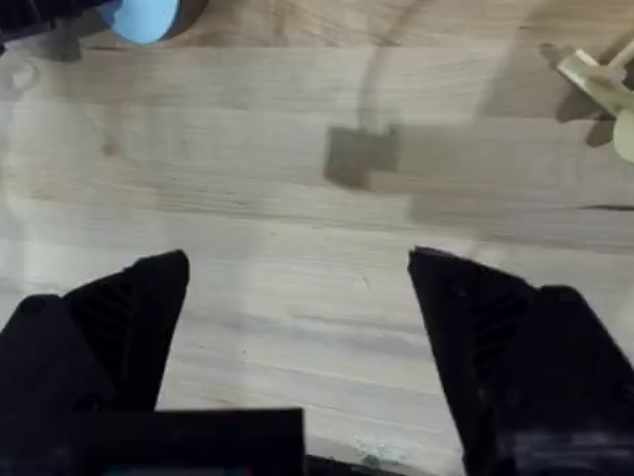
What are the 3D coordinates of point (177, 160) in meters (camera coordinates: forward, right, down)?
(0.403, -0.118, -0.065)

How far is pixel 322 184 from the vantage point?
38.0 centimetres

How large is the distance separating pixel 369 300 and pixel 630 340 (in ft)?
0.63

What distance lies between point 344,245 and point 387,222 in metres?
0.04

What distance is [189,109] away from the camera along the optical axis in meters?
0.38

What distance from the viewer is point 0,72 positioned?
0.41 meters

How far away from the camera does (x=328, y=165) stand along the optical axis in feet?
1.23

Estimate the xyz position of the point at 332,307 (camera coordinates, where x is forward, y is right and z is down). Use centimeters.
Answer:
(41.7, 1.3, 6.0)

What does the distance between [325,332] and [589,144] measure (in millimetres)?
247

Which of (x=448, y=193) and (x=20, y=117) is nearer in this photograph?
(x=448, y=193)

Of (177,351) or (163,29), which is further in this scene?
(177,351)

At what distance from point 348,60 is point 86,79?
0.22m

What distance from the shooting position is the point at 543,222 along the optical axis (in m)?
0.35

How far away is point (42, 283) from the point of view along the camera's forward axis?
49.0 centimetres

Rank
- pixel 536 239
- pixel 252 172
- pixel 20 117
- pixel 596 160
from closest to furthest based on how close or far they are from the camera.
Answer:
pixel 596 160, pixel 536 239, pixel 252 172, pixel 20 117

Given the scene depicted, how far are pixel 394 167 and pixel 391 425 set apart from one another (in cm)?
23.8

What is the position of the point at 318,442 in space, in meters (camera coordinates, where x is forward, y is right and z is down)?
(0.474, 0.001, 0.199)

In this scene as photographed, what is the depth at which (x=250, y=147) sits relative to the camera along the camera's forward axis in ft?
1.26

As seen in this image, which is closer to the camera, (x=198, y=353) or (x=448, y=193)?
(x=448, y=193)

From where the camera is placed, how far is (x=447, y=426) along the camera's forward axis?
43.1 cm

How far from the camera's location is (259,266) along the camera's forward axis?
420mm

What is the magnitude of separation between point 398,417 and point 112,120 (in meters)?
0.36

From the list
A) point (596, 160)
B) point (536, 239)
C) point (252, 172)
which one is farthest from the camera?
point (252, 172)
